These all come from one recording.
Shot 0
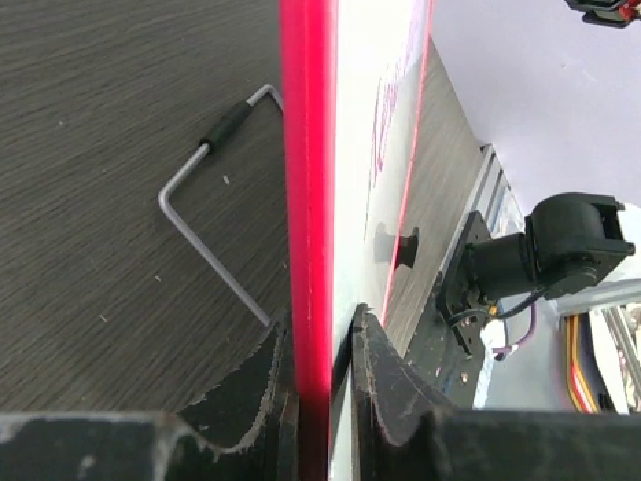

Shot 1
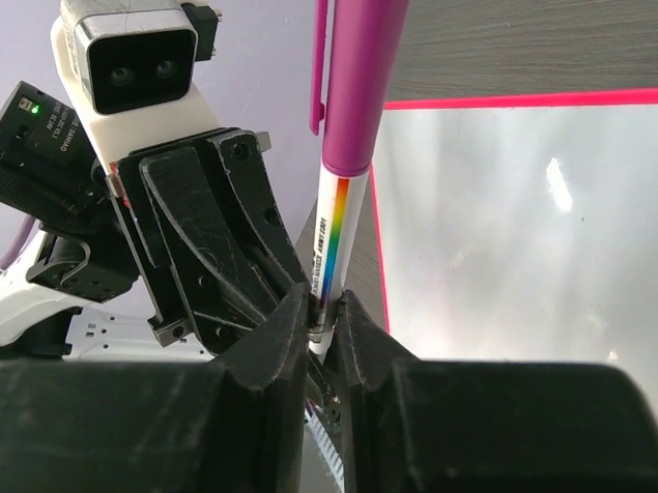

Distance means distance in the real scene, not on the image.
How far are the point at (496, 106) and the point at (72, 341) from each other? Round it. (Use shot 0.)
about 71 cm

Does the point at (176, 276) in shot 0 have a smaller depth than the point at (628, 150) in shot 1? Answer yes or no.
no

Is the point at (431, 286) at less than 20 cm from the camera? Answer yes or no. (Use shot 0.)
no

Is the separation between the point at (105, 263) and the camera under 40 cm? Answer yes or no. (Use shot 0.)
yes

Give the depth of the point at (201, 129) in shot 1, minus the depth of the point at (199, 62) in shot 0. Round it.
-13 cm

